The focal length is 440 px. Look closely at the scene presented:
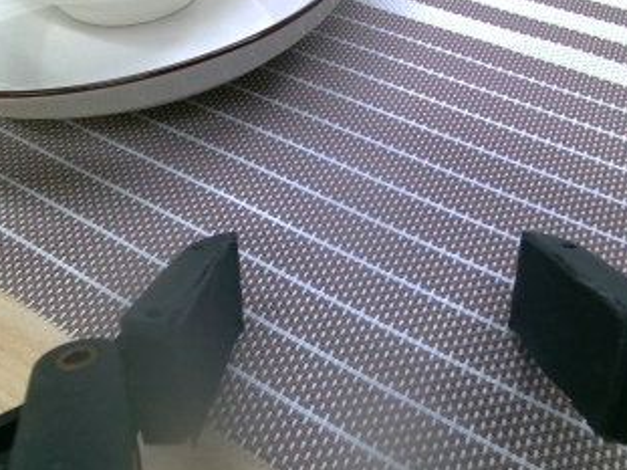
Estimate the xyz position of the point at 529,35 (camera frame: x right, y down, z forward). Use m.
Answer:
(0.080, -0.074, 0.157)

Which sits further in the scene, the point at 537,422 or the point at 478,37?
the point at 478,37

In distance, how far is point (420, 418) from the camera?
94 millimetres

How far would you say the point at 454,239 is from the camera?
116 millimetres

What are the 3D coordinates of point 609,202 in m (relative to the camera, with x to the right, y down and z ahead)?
(0.084, -0.009, 0.119)

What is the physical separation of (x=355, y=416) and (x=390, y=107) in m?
0.095

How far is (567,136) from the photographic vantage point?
13.2cm

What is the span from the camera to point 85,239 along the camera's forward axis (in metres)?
0.123

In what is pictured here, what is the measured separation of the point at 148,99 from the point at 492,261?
99 millimetres

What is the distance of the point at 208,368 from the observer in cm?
7.4

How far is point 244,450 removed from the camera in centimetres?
9.4

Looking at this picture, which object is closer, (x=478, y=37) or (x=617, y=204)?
(x=617, y=204)

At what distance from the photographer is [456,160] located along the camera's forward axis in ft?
0.424

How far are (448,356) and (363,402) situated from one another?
0.023 meters

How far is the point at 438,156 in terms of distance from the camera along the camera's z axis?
5.14 inches

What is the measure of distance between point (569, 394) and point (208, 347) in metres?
0.062

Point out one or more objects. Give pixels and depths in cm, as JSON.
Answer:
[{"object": "plate", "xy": [117, 63], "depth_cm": 14.8}, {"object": "placemat", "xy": [478, 146], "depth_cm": 13.2}]

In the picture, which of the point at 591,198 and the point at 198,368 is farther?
the point at 591,198
